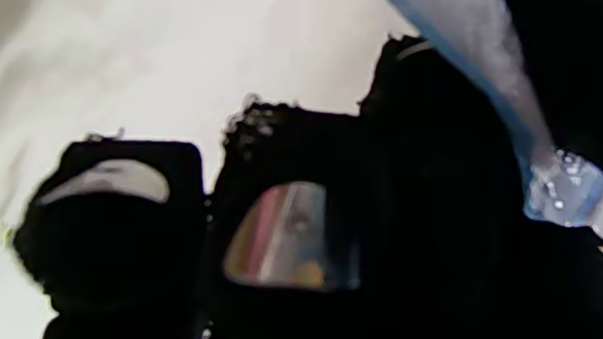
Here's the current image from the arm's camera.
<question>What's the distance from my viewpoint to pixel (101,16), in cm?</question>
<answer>59.2 cm</answer>
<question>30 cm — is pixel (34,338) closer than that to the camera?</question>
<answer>No</answer>
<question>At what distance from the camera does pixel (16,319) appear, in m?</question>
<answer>0.592 m</answer>
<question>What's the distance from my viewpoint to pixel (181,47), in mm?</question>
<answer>610 mm</answer>
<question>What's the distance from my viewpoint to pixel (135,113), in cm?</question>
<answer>60.5 cm</answer>
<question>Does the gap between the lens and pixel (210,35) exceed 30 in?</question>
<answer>No</answer>
